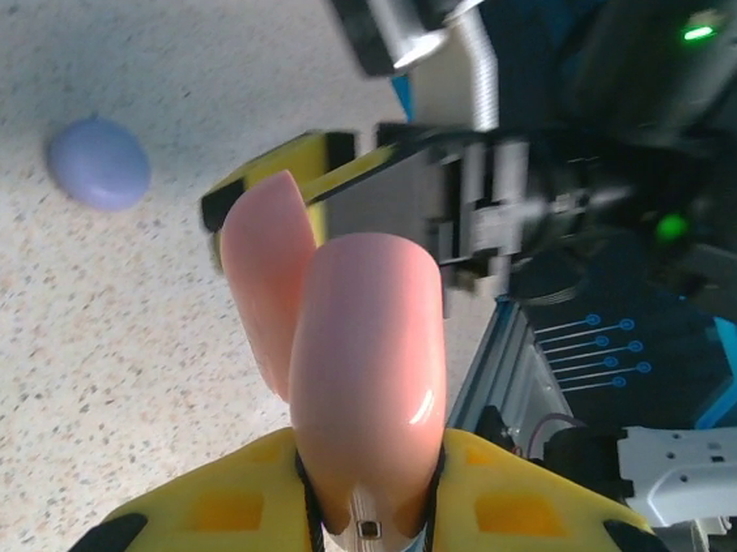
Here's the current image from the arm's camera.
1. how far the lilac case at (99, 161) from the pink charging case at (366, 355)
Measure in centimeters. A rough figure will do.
As the crow flies, the lilac case at (99, 161) to the pink charging case at (366, 355) is 25 cm.
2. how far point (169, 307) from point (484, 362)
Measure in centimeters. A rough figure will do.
As the crow flies, point (169, 307) to point (484, 362) is 41 cm.
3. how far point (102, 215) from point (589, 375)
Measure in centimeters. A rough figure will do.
As the crow flies, point (102, 215) to point (589, 375) is 69 cm.
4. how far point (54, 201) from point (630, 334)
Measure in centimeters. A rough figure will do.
As the crow flies, point (54, 201) to point (630, 334) is 69 cm.
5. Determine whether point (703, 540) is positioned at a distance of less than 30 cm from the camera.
no
